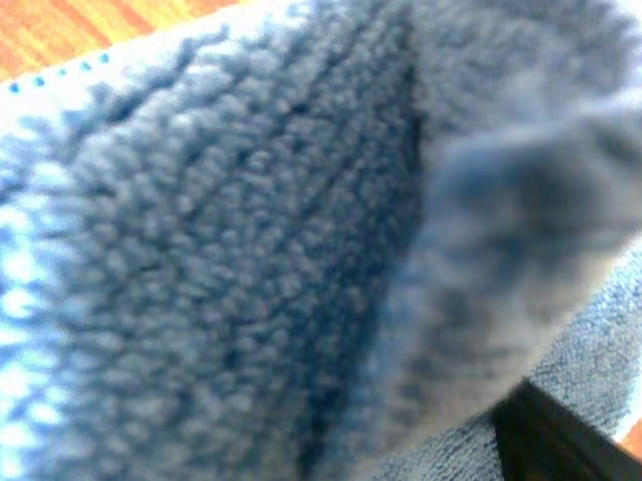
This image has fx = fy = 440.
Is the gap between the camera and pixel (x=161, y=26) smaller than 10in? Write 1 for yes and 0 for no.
1

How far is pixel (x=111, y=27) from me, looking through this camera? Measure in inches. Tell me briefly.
In this image, the depth of pixel (x=111, y=27) is roughly 6.4in.

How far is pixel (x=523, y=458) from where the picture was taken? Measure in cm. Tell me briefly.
From the lens, pixel (x=523, y=458) is about 7.6cm away.

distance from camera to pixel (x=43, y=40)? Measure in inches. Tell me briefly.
Seen from the camera, pixel (x=43, y=40) lies at a depth of 6.2in.

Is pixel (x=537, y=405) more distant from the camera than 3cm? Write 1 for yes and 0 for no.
1

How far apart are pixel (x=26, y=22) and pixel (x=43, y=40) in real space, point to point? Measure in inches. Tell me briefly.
Pixel (x=26, y=22) and pixel (x=43, y=40) are 0.3in apart.

